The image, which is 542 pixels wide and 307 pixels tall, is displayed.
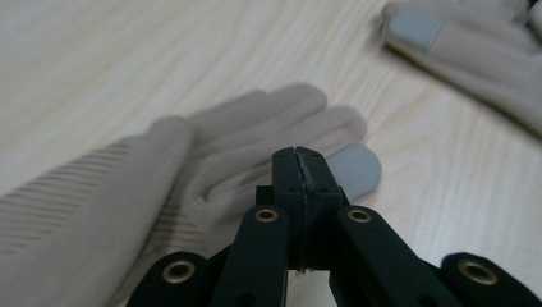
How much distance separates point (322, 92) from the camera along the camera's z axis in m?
0.148

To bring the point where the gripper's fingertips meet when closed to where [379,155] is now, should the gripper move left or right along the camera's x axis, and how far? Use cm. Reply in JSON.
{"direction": "right", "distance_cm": 4.2}

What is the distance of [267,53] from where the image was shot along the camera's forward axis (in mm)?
160

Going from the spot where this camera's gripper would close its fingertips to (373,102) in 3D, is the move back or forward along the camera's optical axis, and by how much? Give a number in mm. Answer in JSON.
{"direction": "forward", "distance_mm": 33}

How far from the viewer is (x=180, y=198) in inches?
4.06

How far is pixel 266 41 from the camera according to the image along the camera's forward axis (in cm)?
16.4

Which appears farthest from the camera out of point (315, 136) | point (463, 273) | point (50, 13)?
point (50, 13)

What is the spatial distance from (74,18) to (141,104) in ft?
0.275

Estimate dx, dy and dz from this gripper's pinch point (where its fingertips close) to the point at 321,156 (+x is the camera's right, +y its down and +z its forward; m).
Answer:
(0.008, -0.005, -0.013)

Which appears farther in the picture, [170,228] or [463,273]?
[170,228]

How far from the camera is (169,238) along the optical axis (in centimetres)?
9.6

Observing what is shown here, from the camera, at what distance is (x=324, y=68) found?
0.510 feet

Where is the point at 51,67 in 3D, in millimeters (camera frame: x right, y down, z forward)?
(-122, -48, 153)

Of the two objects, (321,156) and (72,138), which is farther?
(72,138)

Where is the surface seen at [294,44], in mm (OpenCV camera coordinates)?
(15, -64, 163)

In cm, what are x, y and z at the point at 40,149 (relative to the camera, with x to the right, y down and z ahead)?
(-11.0, -0.2, 13.2)

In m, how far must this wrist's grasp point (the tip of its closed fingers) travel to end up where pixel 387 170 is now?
0.047

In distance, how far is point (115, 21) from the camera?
6.68 inches

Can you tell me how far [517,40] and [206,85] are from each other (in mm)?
185

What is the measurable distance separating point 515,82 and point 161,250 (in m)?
0.195

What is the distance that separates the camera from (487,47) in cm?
15.2

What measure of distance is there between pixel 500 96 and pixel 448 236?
0.286 feet

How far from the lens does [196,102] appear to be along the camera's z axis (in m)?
0.144

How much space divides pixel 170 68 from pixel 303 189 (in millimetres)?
113

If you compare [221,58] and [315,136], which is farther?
[221,58]

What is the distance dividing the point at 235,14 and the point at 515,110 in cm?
16.6

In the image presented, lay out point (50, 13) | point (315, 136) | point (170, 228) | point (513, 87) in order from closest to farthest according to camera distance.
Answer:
point (170, 228)
point (315, 136)
point (513, 87)
point (50, 13)
